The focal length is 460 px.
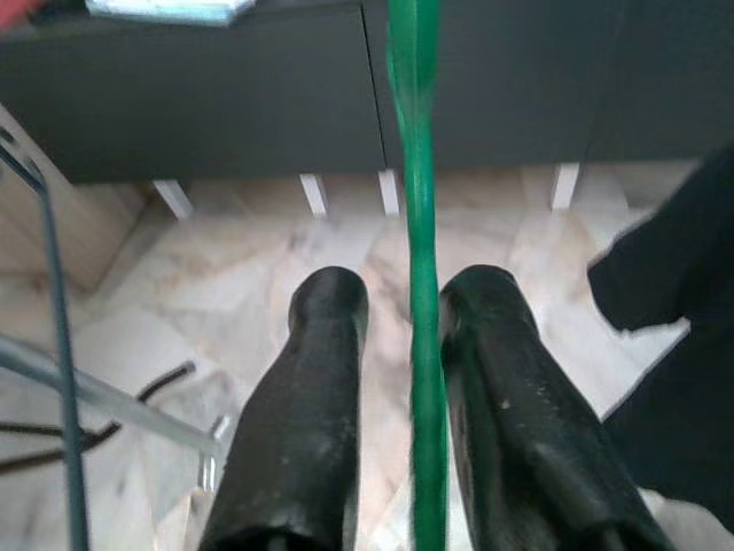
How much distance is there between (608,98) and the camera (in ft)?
2.447

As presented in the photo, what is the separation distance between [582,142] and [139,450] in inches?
39.15

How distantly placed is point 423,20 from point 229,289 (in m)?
1.050

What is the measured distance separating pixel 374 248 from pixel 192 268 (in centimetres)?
45.9

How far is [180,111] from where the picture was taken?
0.864m

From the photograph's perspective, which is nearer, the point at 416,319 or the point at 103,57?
the point at 416,319

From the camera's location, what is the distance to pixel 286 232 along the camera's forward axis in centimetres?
116.1

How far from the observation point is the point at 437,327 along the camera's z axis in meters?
0.087

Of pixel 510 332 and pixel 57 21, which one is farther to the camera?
pixel 57 21

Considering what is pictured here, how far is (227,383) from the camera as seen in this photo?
927mm

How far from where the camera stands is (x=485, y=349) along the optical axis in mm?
75

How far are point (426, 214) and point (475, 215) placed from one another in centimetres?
102.3

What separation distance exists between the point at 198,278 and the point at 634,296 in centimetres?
99.5

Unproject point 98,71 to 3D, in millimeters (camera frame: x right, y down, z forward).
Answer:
(-491, -378, 833)

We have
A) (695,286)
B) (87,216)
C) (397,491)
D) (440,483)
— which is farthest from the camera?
(87,216)

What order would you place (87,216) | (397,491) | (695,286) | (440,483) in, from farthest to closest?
(87,216), (397,491), (695,286), (440,483)

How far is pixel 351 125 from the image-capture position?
84.6 centimetres

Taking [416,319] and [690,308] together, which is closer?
[416,319]

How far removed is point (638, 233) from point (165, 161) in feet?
2.969

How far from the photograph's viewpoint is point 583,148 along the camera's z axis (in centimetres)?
82.7

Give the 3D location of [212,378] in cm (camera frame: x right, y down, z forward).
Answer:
(-31.5, 20.1, 94.0)

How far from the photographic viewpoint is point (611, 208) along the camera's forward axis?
1017 mm

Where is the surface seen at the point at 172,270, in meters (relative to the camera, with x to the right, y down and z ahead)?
(-0.487, -0.022, 1.153)
